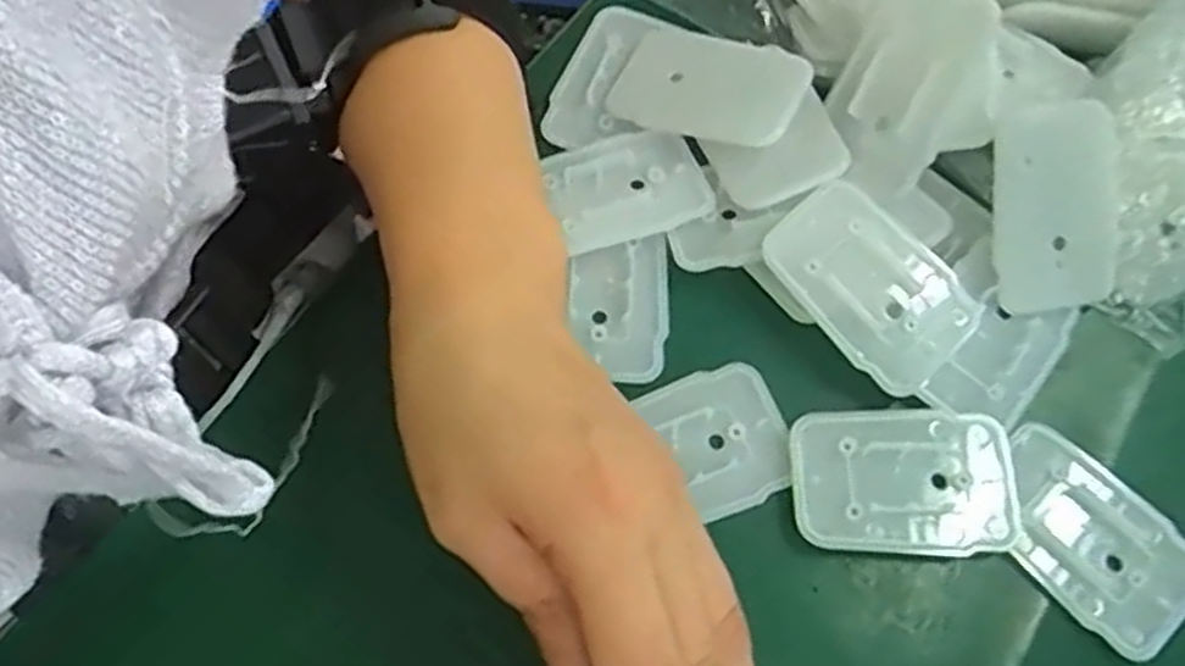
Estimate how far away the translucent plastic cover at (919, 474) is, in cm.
27.3
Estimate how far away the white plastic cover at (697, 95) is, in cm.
31.8
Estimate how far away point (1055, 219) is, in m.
0.290
